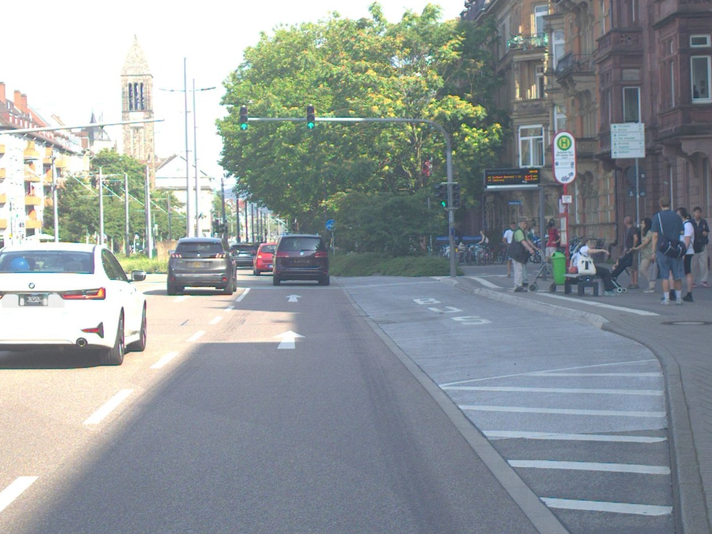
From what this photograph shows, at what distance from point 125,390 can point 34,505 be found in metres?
7.11

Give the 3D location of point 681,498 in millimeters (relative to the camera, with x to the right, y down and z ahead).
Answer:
(1851, 1304, 9782)

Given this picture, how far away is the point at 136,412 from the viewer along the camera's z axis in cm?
1467

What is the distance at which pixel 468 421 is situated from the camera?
13.9 m

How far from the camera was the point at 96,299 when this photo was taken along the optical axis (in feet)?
61.6

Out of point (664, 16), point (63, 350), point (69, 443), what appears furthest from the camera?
point (664, 16)

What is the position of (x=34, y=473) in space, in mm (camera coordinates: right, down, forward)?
(-2049, 1306, 10896)

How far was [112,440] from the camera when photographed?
12.6 meters

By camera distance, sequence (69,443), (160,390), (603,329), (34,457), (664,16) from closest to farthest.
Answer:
(34,457)
(69,443)
(160,390)
(603,329)
(664,16)

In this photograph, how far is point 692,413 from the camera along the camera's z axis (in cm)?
1255

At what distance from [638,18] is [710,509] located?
62293 millimetres

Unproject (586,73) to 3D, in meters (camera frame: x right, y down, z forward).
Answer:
(9.96, -8.29, 74.19)

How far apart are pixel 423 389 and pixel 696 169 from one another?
43.3 meters

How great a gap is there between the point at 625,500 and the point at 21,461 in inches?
163

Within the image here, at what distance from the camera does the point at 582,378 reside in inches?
667

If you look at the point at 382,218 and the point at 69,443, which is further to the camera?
the point at 382,218

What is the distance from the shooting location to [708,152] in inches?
2154

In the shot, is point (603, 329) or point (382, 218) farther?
point (382, 218)

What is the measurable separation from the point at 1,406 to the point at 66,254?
4.40 m

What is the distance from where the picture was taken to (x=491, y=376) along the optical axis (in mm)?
17681

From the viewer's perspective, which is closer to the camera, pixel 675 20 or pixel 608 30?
pixel 675 20

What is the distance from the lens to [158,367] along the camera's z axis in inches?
768

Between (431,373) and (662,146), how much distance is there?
109 feet
